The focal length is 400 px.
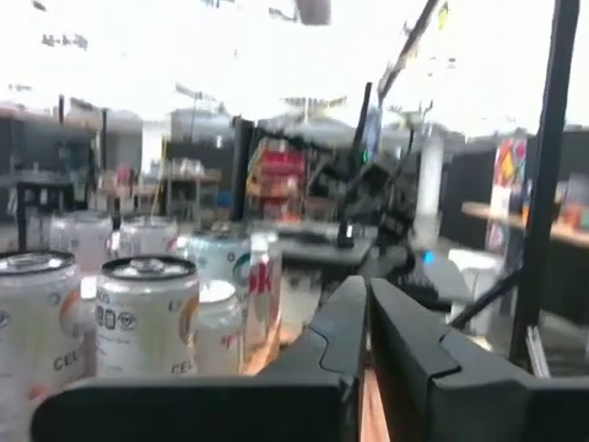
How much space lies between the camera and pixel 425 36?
458.7 centimetres

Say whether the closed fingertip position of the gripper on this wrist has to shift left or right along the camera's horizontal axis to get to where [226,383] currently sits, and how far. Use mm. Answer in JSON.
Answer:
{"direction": "left", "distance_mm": 26}

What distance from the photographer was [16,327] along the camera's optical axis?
0.738 ft

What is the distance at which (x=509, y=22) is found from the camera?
3.762 meters

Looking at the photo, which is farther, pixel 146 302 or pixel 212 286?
pixel 212 286

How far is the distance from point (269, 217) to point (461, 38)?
3876mm

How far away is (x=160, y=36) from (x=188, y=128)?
3.533ft

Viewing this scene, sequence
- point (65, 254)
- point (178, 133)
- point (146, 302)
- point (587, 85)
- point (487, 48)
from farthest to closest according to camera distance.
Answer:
point (178, 133) > point (487, 48) > point (587, 85) > point (65, 254) > point (146, 302)

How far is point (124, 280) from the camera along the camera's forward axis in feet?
0.735

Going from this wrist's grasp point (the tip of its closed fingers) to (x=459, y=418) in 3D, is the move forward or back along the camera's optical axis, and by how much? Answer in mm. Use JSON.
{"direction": "back", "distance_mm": 60}

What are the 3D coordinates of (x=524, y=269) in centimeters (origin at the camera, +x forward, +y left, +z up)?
(74.4, -45.5, -9.6)

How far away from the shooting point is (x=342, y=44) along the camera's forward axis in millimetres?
4617

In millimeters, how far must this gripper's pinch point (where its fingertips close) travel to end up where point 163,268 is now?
163

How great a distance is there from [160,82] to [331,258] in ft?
14.713

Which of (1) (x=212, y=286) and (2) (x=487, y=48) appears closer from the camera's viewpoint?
(1) (x=212, y=286)

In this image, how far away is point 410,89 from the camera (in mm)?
4782

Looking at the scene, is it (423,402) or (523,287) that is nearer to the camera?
(423,402)

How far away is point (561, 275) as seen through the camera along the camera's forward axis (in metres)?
2.861

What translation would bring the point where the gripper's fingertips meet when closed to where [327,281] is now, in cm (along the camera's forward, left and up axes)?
(101.0, -7.3, -15.1)

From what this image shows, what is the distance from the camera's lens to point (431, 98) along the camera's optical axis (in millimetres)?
4514

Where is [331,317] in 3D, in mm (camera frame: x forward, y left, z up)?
(78, -8, -19)

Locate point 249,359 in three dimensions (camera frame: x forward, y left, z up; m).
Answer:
(0.446, 0.049, -0.154)

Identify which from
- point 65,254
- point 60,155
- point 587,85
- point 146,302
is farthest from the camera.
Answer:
point 60,155

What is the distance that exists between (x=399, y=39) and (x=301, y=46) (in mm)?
1147

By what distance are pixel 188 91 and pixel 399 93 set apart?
2556mm

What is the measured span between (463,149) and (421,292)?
3618 millimetres

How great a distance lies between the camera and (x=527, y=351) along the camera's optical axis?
751 mm
